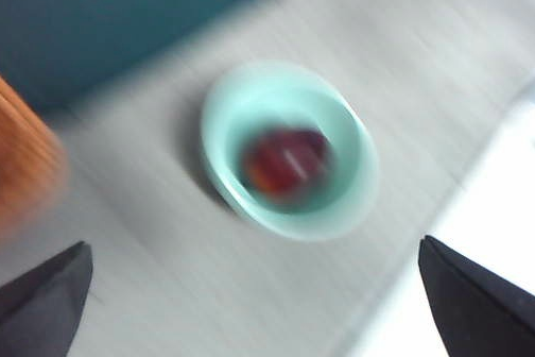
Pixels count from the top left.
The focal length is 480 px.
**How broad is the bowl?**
About 163 mm, judging by the image.

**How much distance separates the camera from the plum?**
330 mm.

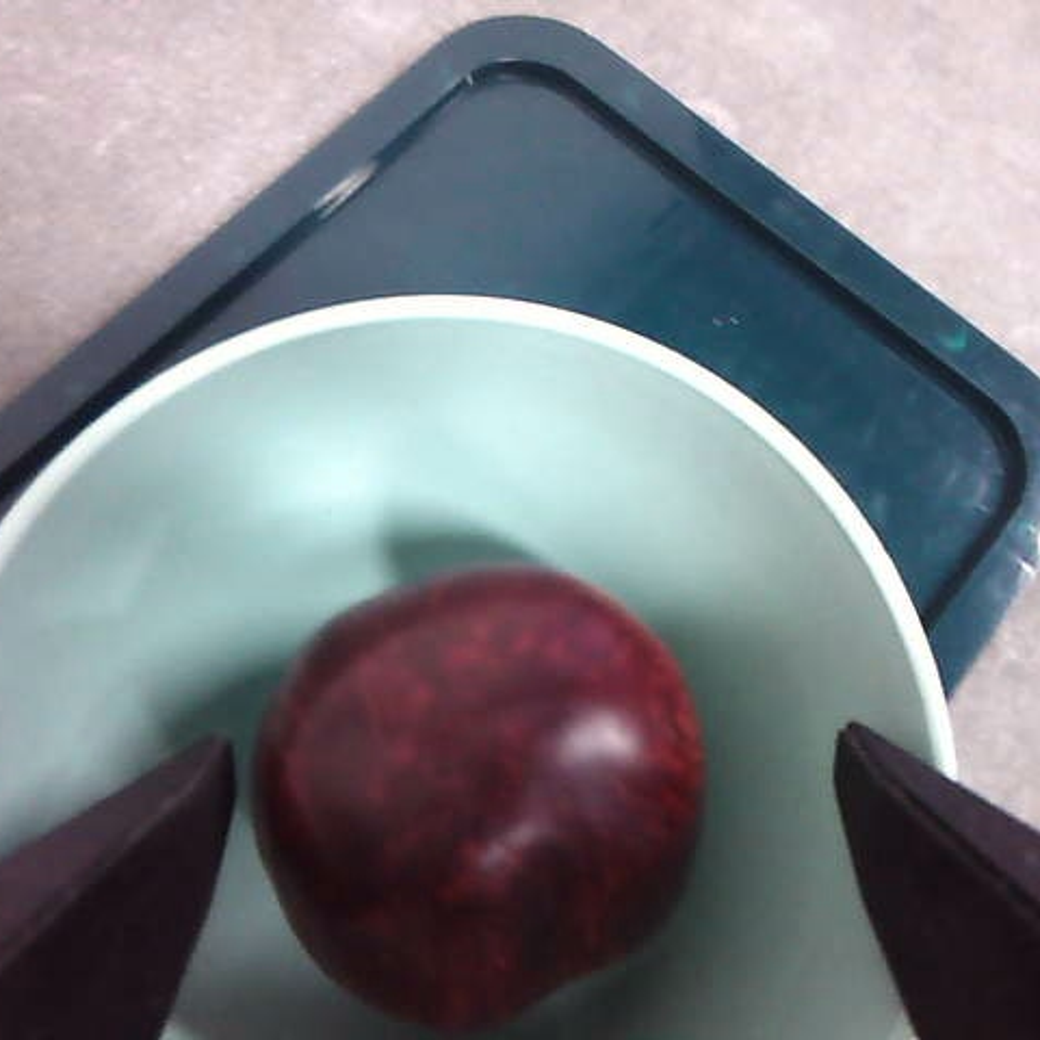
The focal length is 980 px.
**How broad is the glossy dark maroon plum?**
About 55 mm, judging by the image.

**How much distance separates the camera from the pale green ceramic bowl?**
126 mm.

